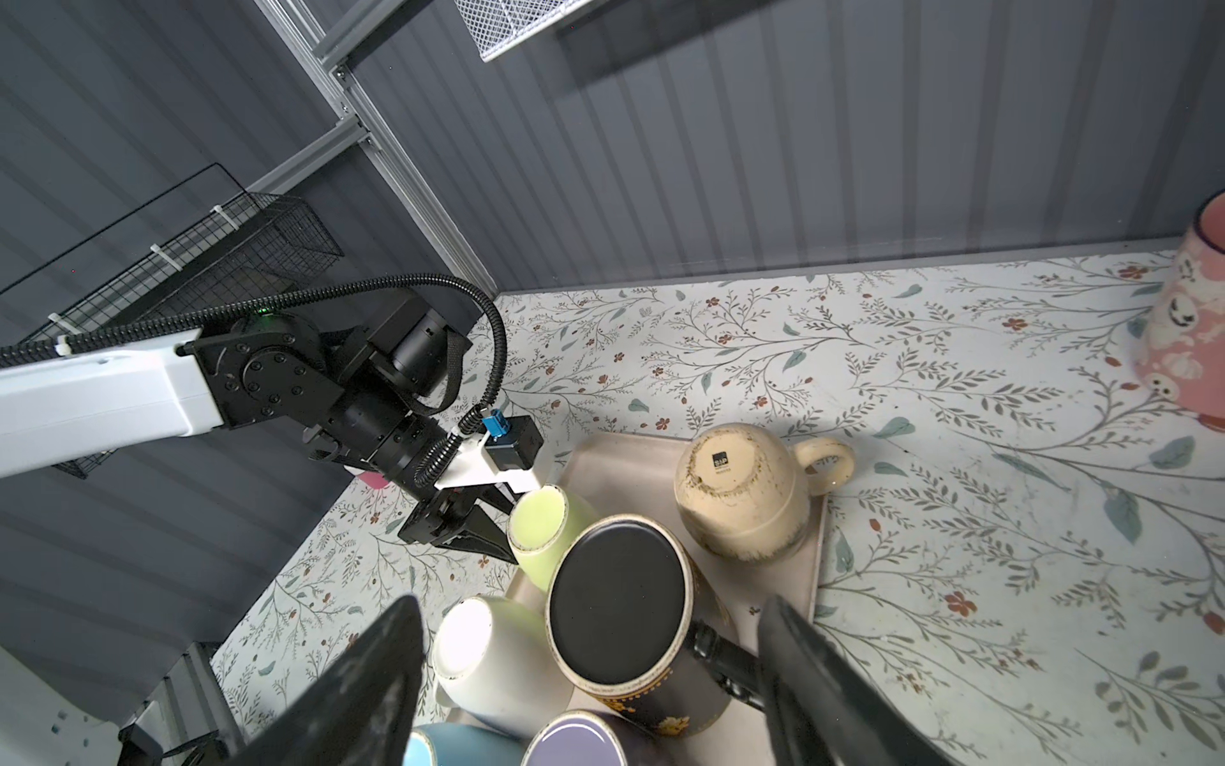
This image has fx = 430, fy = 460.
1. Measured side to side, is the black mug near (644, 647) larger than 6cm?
Yes
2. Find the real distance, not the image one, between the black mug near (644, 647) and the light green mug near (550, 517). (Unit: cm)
Approximately 12.6cm
